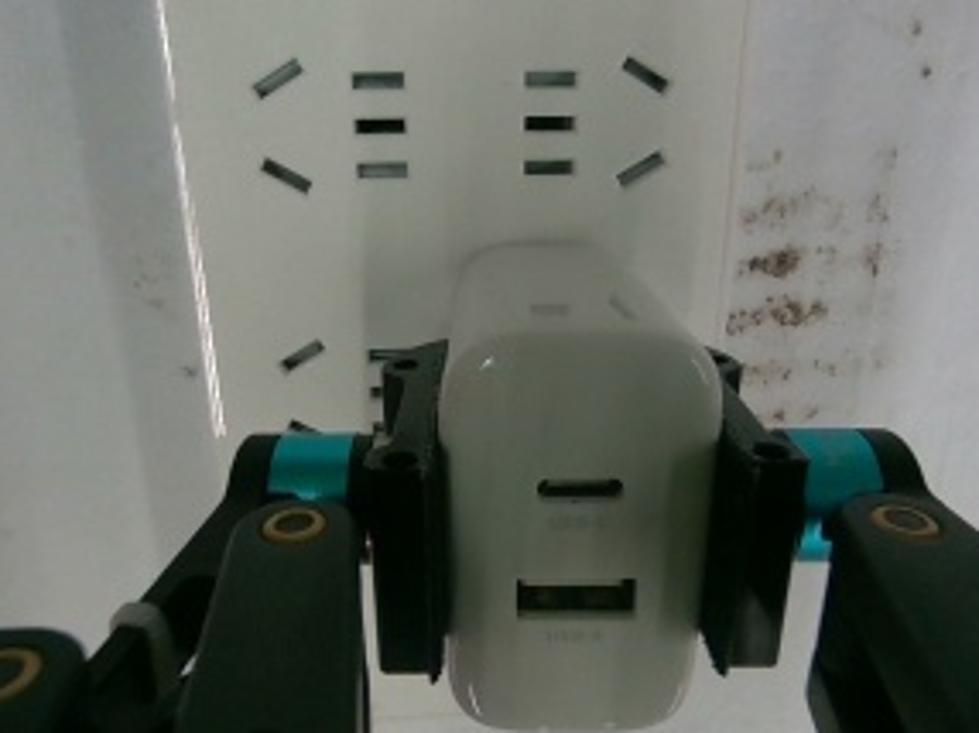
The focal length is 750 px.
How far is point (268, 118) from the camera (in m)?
0.11
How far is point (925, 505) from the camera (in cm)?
7.2
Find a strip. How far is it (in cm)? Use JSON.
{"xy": [450, 125], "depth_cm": 11.0}
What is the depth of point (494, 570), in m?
0.08
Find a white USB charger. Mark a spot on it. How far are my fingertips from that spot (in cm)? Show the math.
Where the fingertips would meet: at (534, 402), depth ≈ 11.2 cm
White USB charger: at (580, 515), depth ≈ 8.2 cm
Forward = object depth − fingertip depth = 8.2 − 11.2 = -3.0 cm
Right of the fingertips ≈ 0.3 cm
Down from the fingertips ≈ 1.1 cm
Total distance = √(forward² + right² + down²) = √((-3.0)² + 0.3² + 1.1²) = 3.2 cm
